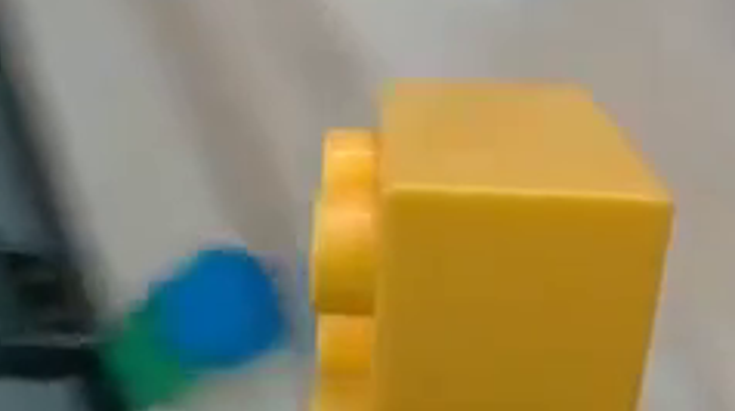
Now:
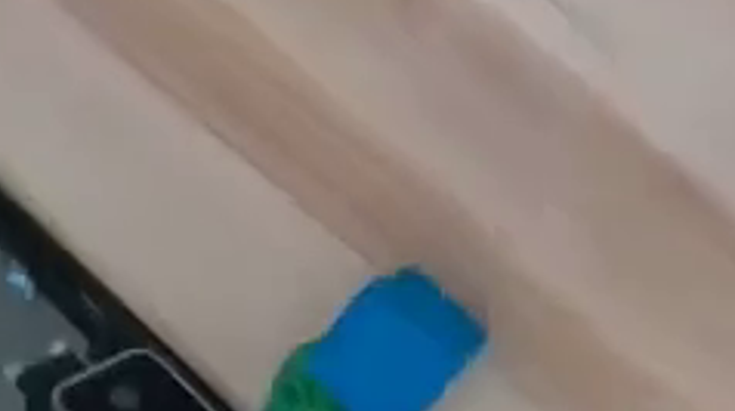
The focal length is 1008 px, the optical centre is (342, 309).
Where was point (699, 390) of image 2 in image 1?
hidden
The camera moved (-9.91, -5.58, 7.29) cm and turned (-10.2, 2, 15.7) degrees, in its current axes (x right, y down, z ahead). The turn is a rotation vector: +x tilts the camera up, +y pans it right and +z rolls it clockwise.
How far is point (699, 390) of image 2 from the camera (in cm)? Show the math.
In image 1: hidden, so can't triangulate
Depth by eye ≈ 24.5 cm
